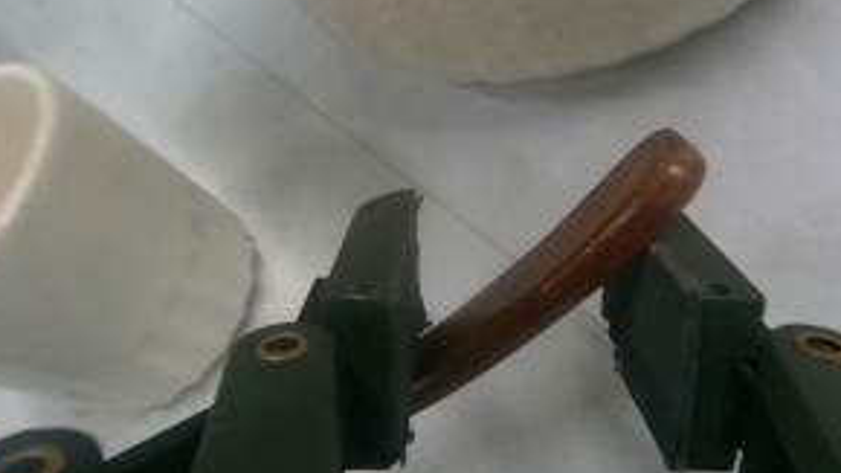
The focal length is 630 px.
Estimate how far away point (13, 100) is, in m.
0.138
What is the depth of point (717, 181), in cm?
13.6
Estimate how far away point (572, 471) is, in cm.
12.0
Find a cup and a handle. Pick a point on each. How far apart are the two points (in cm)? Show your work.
Cup: pixel (50, 262), depth ≈ 11.6 cm
Handle: pixel (622, 216), depth ≈ 8.4 cm
Offset in the image plane ≈ 9.7 cm
Depth offset = 11.6 - 8.4 = 3.2 cm
Straight-line distance = √(offset in the image plane² + depth offset²) = √(9.7² + 3.2²) = 10.2 cm
